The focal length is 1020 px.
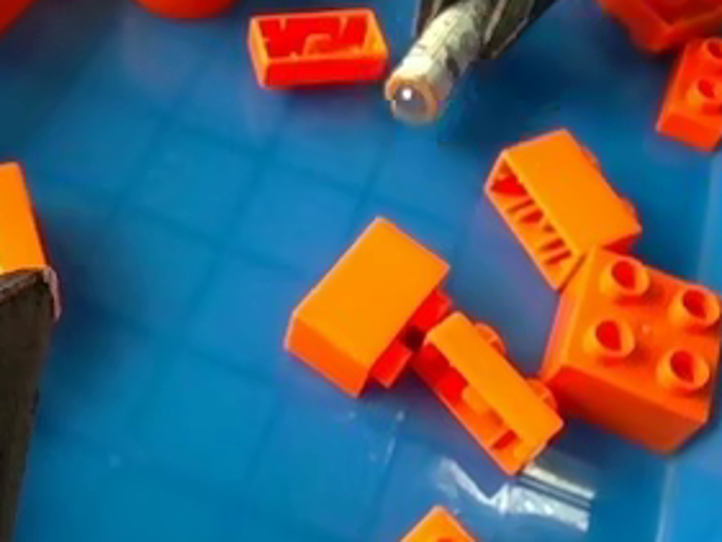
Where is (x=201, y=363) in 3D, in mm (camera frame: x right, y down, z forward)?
(-31, 18, 193)

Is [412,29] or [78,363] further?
[412,29]

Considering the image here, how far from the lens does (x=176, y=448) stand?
0.606 feet

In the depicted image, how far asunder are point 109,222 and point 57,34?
52mm

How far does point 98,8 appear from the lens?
0.23 metres

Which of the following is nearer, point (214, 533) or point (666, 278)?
point (214, 533)

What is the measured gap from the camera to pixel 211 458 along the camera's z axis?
0.607 feet

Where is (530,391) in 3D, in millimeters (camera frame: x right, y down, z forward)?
(31, 22, 188)

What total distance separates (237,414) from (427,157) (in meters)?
0.07

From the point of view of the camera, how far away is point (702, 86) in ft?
0.80

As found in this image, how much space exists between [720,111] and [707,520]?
0.10 metres

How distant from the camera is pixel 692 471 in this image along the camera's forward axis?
194 millimetres

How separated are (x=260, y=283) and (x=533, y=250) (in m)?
0.06

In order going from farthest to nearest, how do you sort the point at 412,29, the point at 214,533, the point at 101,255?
the point at 412,29
the point at 101,255
the point at 214,533

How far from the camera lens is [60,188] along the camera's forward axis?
20.6 cm

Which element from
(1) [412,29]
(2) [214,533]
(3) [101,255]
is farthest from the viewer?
(1) [412,29]

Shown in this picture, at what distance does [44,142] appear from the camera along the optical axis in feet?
0.69

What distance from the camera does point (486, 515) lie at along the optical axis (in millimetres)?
190

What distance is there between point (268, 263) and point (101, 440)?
4.9 centimetres

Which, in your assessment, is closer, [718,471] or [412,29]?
[718,471]

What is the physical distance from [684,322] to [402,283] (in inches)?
2.14

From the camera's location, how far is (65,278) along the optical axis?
19.7 cm

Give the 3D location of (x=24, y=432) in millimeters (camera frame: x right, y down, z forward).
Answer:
(-30, 15, 90)
